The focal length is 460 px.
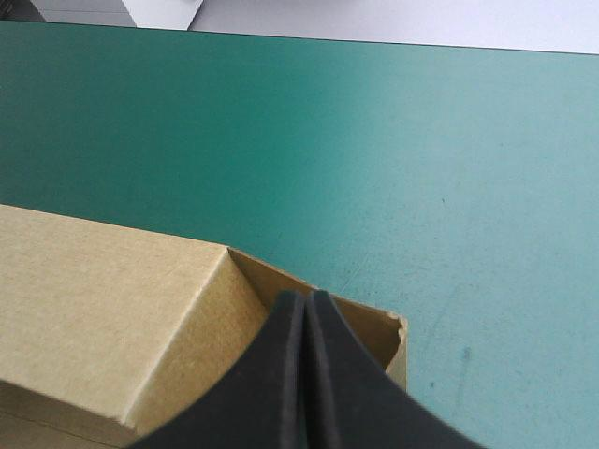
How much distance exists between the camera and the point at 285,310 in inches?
4.12

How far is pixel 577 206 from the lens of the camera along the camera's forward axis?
0.429m

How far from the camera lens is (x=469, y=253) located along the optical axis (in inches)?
16.65

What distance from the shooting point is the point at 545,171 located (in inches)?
17.88

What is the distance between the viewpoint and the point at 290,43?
2.016 ft

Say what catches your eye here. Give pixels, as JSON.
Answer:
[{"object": "box", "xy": [103, 298]}]

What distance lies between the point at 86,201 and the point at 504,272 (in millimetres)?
450

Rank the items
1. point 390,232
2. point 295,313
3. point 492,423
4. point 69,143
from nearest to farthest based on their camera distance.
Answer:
point 295,313
point 492,423
point 390,232
point 69,143

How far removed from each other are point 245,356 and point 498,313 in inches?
14.12

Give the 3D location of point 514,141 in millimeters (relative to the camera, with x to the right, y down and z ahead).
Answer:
(222, -63, 478)

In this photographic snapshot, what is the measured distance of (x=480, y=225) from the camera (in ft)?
1.427

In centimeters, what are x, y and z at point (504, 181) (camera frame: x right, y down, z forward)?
(20.1, -2.1, 45.5)

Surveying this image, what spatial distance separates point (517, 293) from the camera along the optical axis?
39.8 centimetres

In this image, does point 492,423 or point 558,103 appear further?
point 558,103

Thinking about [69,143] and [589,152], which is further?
[69,143]

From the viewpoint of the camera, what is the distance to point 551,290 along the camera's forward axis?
15.50 inches

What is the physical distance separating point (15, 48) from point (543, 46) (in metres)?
0.790

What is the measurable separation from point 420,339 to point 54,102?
22.17 inches
